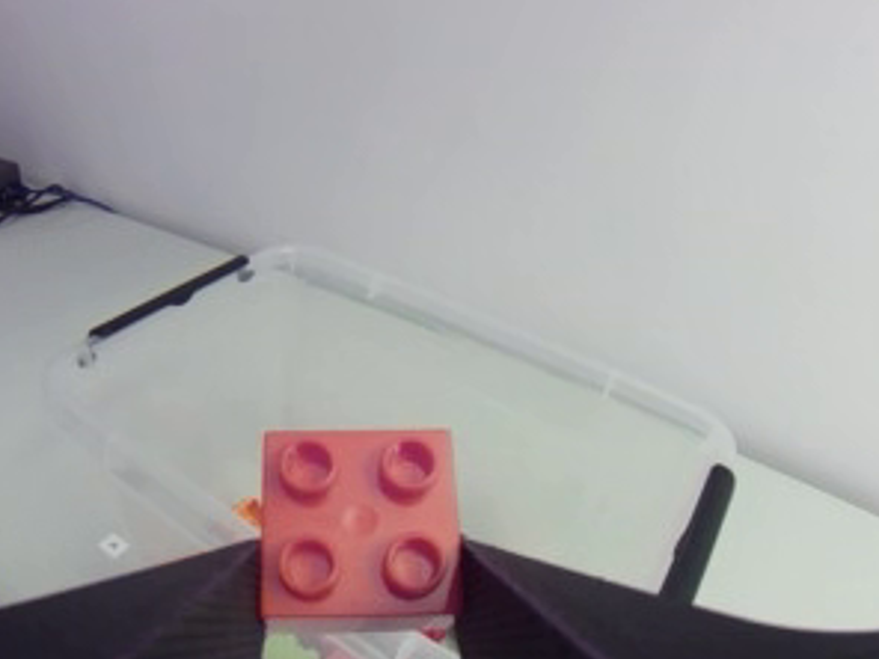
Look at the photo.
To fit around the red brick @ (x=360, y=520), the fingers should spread 29 millimetres.
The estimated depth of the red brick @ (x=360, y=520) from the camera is 98 millimetres.
